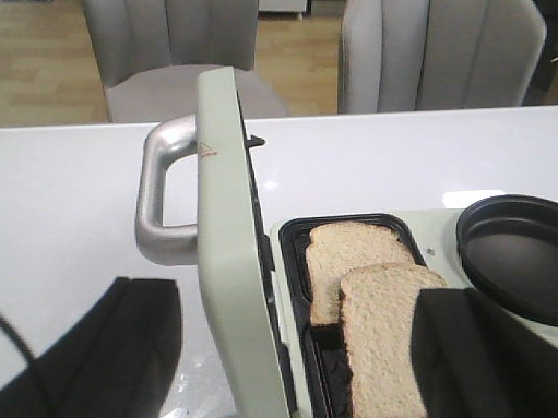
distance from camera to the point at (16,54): 269.5 cm
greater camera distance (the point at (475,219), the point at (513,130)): The point at (513,130)
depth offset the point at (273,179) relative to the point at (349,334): 29.0 cm
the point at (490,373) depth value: 8.5 cm
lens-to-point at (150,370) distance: 9.2 cm
